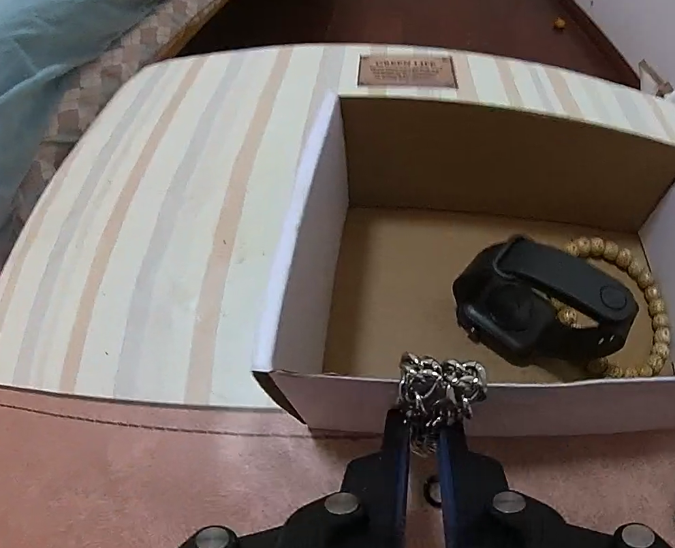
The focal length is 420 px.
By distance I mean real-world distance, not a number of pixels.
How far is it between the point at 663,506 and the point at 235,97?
369 millimetres

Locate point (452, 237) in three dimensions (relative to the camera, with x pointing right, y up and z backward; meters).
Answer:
(0.057, 0.019, -0.204)

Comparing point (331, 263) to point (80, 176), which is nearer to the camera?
point (331, 263)

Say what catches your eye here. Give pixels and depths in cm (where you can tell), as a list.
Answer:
- white cardboard box [295,258]: 12.4 cm
- pink mat [144,496]: 15.1 cm
- wooden bead bracelet [652,302]
- small ring [431,491]
- silver chain bracelet [441,387]
- striped cloth [158,205]: 24.2 cm

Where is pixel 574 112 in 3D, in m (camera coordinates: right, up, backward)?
(0.172, 0.128, -0.263)

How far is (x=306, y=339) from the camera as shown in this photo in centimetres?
14.5

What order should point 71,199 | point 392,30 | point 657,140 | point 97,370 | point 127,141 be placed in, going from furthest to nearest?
point 392,30 > point 127,141 > point 71,199 > point 97,370 > point 657,140

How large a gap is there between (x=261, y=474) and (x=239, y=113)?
0.238 meters

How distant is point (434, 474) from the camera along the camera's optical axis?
147 millimetres

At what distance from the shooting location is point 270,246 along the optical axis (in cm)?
21.4

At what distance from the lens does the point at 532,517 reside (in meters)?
0.061

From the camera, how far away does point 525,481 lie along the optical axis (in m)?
0.139

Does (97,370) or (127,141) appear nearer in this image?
(97,370)

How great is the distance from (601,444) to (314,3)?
70.04 inches

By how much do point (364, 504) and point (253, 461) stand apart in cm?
9.7

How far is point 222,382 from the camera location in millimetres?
177

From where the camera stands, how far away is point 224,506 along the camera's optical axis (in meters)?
0.148

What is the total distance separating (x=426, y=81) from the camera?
288 millimetres
